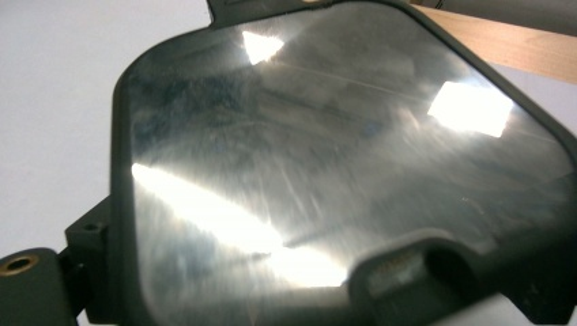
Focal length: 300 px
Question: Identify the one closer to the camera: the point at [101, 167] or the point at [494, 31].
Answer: point at [101, 167]

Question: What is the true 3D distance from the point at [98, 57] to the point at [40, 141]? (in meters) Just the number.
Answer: 0.081

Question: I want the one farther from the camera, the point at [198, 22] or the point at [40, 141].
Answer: point at [198, 22]

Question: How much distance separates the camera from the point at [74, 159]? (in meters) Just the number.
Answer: 0.167

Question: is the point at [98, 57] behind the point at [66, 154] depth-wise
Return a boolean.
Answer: true

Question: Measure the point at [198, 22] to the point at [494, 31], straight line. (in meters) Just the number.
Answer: 0.244

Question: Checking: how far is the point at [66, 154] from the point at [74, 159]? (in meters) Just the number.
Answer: 0.008

